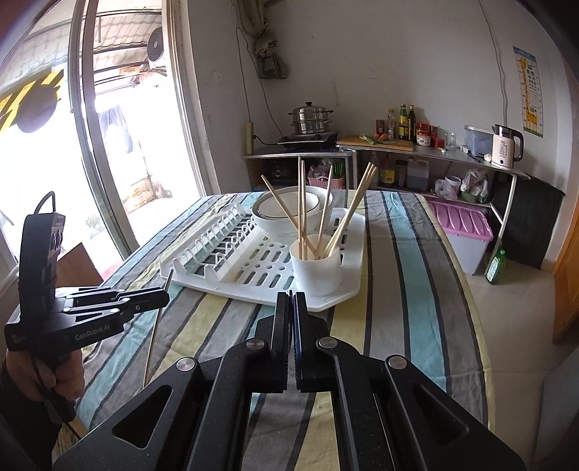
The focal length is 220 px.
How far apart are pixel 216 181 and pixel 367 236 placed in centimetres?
113.9

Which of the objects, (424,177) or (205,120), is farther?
(424,177)

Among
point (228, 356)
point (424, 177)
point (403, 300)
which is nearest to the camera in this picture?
point (228, 356)

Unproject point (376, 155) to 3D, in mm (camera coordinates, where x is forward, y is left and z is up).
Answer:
(1346, -603, 594)

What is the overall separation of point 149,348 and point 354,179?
125.5 centimetres

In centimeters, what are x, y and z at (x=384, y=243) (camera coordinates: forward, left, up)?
(39.4, -18.3, 0.0)

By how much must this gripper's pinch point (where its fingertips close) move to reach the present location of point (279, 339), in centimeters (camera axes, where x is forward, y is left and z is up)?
(-4.8, 0.4, -0.1)

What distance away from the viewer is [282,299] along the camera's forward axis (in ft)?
0.360

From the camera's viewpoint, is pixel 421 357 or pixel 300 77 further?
pixel 300 77

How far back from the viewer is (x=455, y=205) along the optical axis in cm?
119.0

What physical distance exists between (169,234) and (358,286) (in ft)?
1.680

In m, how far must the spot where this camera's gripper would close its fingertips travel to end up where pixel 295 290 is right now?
0.189

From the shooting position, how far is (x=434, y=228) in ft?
1.337

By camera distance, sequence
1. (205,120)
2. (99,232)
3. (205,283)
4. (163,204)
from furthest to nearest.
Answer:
(163,204)
(205,120)
(99,232)
(205,283)

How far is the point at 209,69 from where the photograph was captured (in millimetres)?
982

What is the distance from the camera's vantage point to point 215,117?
1.145 metres

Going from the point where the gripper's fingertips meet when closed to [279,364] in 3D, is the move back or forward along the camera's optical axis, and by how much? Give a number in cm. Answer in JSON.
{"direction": "back", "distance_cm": 5.9}

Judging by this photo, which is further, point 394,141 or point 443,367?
point 394,141

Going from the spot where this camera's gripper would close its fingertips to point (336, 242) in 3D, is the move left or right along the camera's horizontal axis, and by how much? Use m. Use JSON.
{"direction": "right", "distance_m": 0.061}

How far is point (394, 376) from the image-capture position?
57 millimetres

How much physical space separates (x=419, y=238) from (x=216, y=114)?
4.222 ft

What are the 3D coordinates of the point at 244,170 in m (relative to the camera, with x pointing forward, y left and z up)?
(1.470, 0.304, 0.501)

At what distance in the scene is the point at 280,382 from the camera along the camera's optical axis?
0.064m

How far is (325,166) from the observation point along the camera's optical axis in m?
1.303

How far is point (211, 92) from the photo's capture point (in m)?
1.063

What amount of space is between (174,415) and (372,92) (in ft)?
5.671

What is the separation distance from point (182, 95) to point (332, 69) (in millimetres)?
1054
